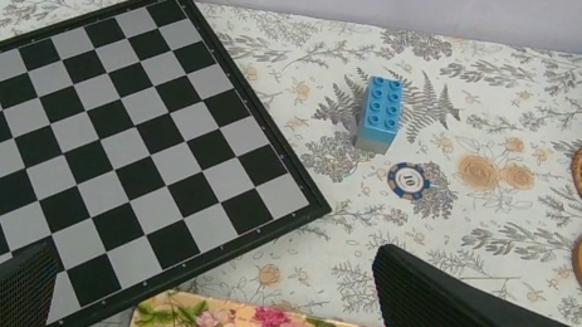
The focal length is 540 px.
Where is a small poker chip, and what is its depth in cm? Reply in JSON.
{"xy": [409, 182], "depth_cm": 52.1}
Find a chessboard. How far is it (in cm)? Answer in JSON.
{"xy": [102, 149], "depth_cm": 49.8}
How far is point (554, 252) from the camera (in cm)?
49.3
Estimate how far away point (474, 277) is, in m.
0.478
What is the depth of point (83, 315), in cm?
42.4
